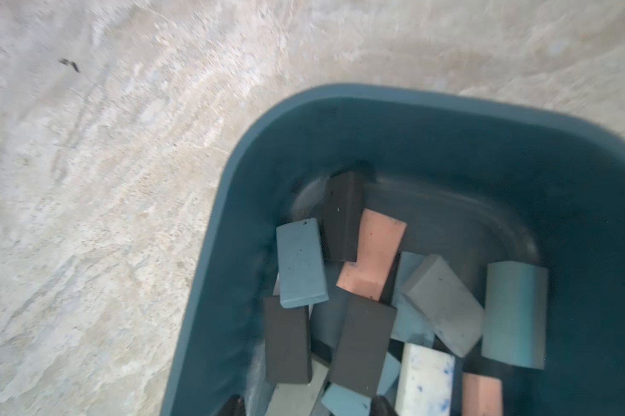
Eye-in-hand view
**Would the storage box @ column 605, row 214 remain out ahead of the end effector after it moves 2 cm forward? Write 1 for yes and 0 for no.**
1

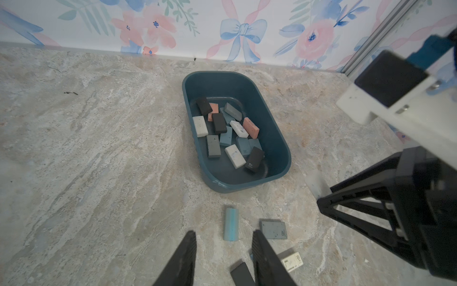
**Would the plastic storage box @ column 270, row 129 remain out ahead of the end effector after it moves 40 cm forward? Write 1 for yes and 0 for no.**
0

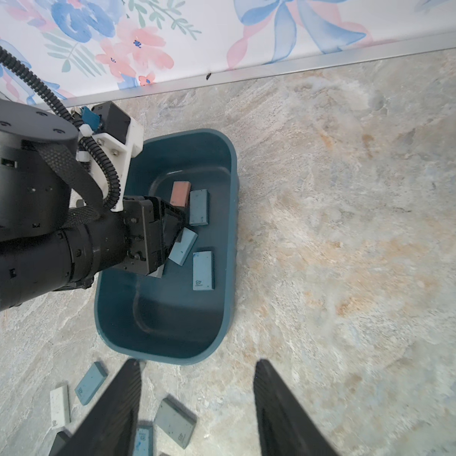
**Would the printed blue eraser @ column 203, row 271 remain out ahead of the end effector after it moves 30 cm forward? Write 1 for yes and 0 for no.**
0

